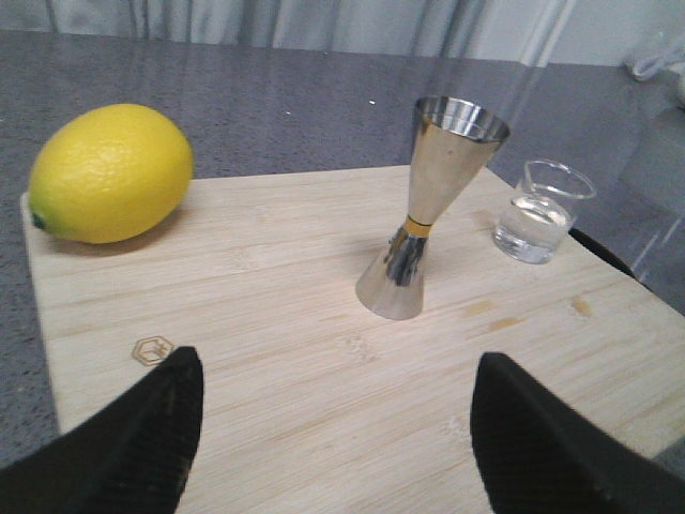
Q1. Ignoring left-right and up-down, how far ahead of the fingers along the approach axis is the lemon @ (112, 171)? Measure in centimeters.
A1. Around 15.7 cm

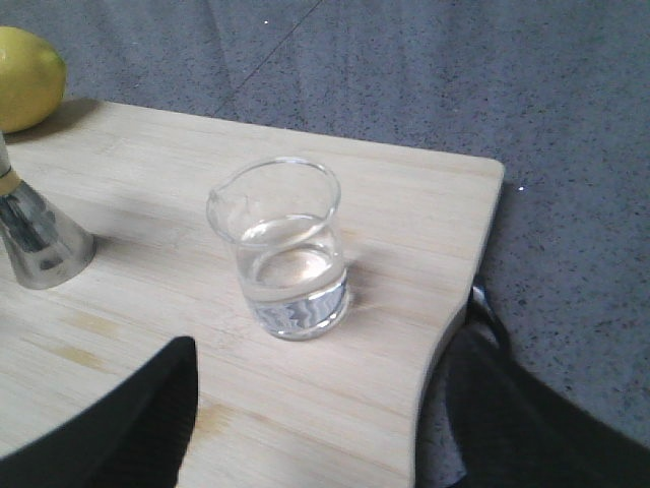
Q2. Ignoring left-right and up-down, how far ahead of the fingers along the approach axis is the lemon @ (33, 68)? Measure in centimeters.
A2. Around 24.6 cm

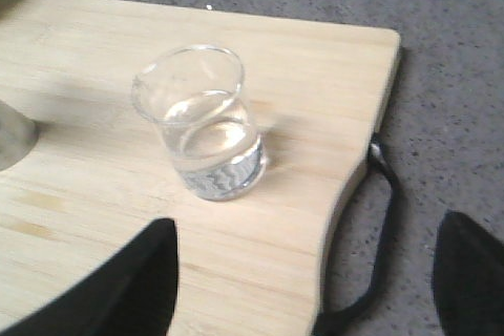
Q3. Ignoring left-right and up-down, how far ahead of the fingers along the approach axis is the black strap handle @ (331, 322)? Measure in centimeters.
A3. Around 6.2 cm

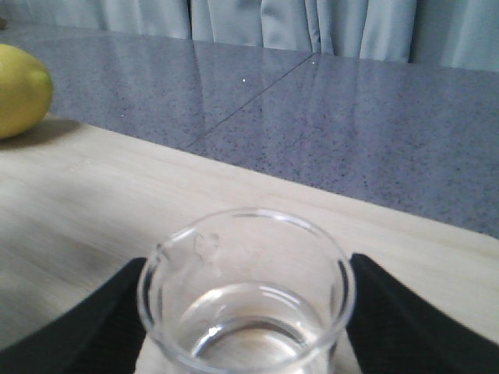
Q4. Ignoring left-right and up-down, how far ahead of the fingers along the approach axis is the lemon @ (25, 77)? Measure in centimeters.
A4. Around 16.8 cm

